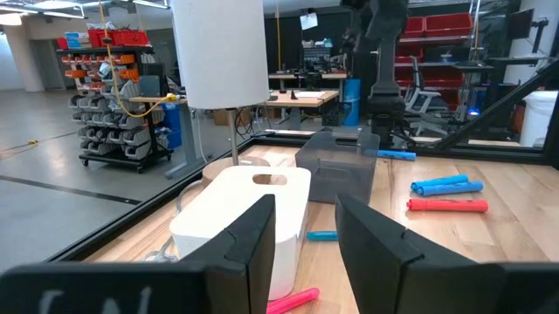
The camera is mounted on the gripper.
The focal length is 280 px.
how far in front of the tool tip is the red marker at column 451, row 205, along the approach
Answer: Approximately 305 mm.
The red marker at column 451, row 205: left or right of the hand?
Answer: Hmm, right.
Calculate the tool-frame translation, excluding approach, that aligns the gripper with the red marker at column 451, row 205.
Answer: Move the gripper 262 mm to the right and 169 mm down.
